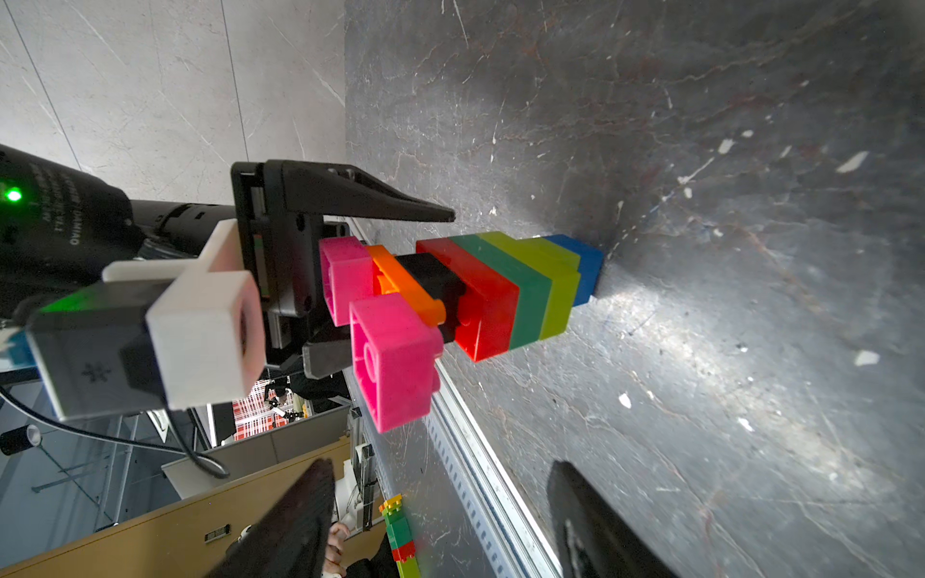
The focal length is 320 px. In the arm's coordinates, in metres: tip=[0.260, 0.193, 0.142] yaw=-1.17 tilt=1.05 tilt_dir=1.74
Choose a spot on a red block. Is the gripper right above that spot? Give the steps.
Red block: pixel (501, 295)
Going straight down, the gripper lands at: (688, 361)
Offset right in the image ~ -0.042 m
Offset up in the image ~ 0.033 m
Image right, in the arm's axes = (cos(yaw), sin(yaw)) = (cos(-1.17), sin(-1.17)) = (0.390, -0.921)
Image up, in the arm's axes = (-sin(yaw), cos(yaw)) = (0.921, 0.390)
Move = offset right * image right + offset up * image up = -0.042 * (0.390, -0.921) + 0.033 * (0.921, 0.390) = (0.014, 0.052) m
Target = tip + move = (0.260, 0.193) + (0.014, 0.052) = (0.274, 0.245) m
Length of the move = sqrt(0.014**2 + 0.052**2) = 0.054 m
Lined up (within 0.02 m)? 0.054 >= 0.02, so no
